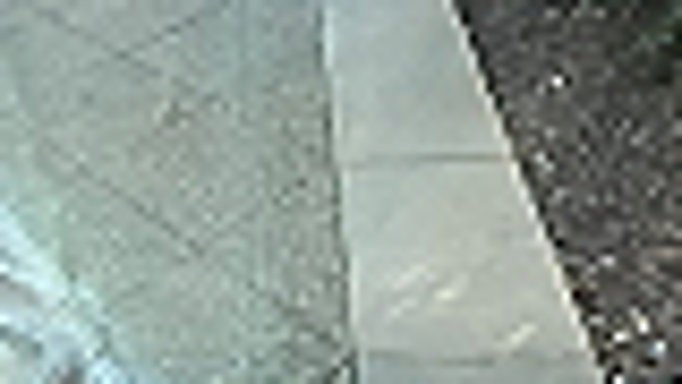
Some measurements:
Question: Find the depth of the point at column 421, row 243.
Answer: 5.4 ft.

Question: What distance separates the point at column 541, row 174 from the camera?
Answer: 6.0 ft.

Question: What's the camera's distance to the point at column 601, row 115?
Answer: 6.4 ft.

